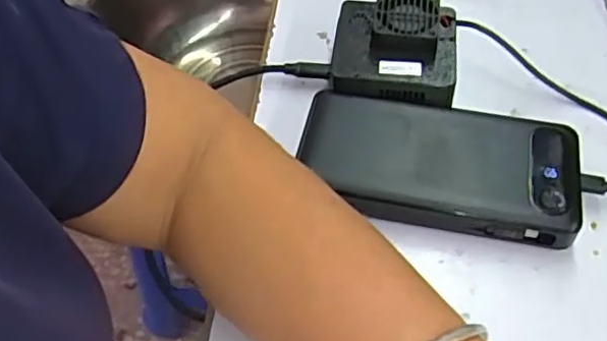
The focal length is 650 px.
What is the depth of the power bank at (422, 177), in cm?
37.3
